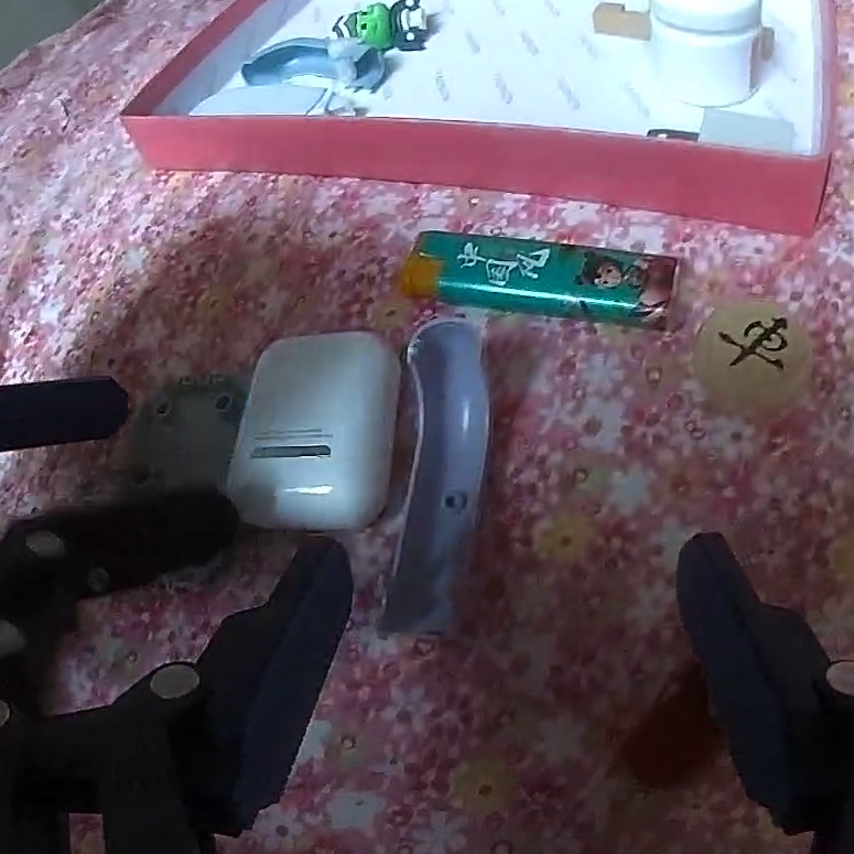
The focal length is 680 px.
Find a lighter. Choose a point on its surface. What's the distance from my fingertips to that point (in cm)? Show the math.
Where the fingertips would meet: pixel (523, 561), depth ≈ 12.9 cm
Lighter: pixel (550, 285), depth ≈ 18.5 cm
Ahead = object depth − fingertip depth = 18.5 − 12.9 = 5.6 cm
Right of the fingertips ≈ 0.8 cm
Down from the fingertips ≈ -6.1 cm
Total distance = √(ahead² + right² + down²) = √(5.6² + 0.8² + (-6.1)²) = 8.3 cm
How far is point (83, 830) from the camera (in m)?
0.121
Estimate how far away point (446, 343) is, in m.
0.171
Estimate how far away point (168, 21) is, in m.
0.375
